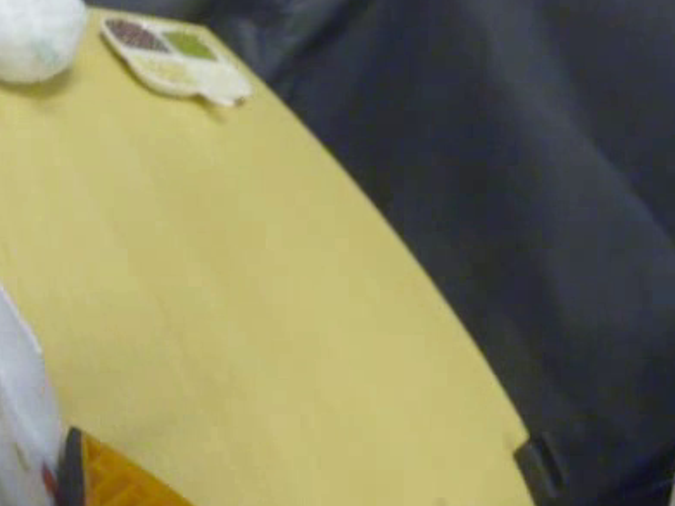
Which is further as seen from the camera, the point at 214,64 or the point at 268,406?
the point at 214,64

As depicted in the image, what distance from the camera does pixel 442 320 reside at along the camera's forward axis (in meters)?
0.52

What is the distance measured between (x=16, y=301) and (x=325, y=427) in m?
0.21

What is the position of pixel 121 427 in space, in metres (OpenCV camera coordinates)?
(-0.101, 0.103, 0.260)

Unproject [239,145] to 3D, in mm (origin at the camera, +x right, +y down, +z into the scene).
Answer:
(-91, -117, 531)

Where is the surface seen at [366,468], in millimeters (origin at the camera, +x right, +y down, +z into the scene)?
(32, 153, 343)

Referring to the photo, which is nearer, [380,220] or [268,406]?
[268,406]

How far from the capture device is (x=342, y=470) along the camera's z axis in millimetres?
331

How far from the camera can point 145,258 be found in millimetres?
353

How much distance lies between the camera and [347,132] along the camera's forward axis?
1140 millimetres

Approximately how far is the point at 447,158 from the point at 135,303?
83.0 cm

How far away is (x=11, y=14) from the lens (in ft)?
1.09

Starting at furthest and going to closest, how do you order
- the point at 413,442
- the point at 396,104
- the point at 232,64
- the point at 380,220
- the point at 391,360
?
the point at 396,104
the point at 232,64
the point at 380,220
the point at 391,360
the point at 413,442

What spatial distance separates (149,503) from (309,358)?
0.904 ft

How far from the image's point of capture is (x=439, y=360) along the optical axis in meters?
0.47

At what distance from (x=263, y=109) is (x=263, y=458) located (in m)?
0.46

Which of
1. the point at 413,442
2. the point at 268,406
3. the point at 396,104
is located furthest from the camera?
the point at 396,104

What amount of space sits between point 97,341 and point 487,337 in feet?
2.91

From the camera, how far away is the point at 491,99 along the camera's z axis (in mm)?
983

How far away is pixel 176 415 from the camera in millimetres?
286

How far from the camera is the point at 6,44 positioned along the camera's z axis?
34.2cm

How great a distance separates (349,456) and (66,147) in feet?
1.07
